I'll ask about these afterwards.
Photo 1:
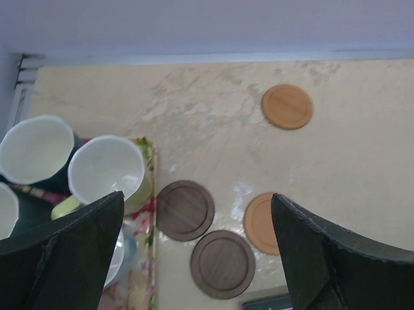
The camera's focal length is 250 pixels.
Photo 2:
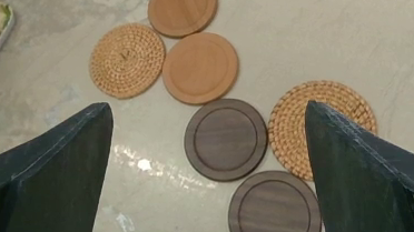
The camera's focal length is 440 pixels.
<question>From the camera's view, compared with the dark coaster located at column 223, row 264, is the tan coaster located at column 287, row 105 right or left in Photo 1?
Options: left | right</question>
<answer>right</answer>
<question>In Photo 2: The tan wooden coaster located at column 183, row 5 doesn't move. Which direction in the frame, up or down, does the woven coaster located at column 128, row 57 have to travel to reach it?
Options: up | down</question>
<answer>up</answer>
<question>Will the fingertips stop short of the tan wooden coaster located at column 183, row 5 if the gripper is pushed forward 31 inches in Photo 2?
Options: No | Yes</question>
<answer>No</answer>
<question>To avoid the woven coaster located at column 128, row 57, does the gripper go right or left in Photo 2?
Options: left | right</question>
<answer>right</answer>
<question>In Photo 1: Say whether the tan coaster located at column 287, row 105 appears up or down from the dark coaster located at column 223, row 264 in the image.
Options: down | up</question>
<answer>up</answer>
